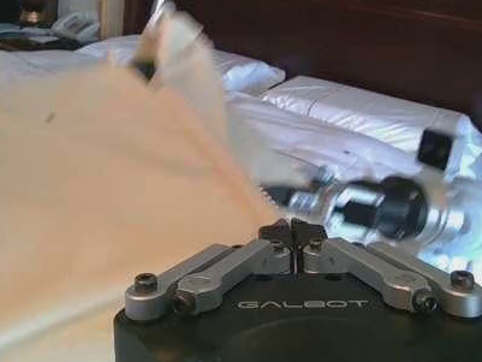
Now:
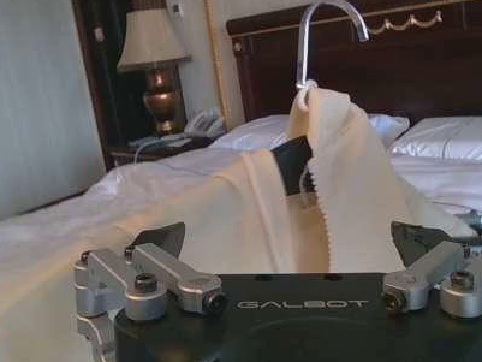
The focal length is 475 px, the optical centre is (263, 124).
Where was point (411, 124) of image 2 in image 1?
[286, 78]
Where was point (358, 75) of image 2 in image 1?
[249, 17]
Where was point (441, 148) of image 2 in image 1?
[308, 107]
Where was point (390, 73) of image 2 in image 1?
[279, 24]
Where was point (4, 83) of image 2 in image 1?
out of view
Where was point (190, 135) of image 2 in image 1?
[58, 33]
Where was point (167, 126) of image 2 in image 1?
[33, 18]
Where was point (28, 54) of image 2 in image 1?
out of view
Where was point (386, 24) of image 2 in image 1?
out of view
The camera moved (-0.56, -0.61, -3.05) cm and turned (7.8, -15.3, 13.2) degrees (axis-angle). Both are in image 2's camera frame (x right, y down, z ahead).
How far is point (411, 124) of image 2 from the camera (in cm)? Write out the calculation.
Same point in image 1: (286, 78)
Lens distortion: small
With the camera's turn undone = (286, 78) rotated by (-7.8, 15.3, -13.2) degrees = (412, 123)
Parallax in x = 412 - 411 = 1 px, too small to triangulate
Estimated depth ≈ 201.3 cm
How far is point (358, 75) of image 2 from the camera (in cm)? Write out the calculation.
Same point in image 1: (249, 17)
Lens distortion: small
With the camera's turn undone = (249, 17) rotated by (-7.8, 15.3, -13.2) degrees = (359, 73)
Parallax in y = 73 - 75 = -2 px, too small to triangulate
Estimated depth ≈ 212.1 cm
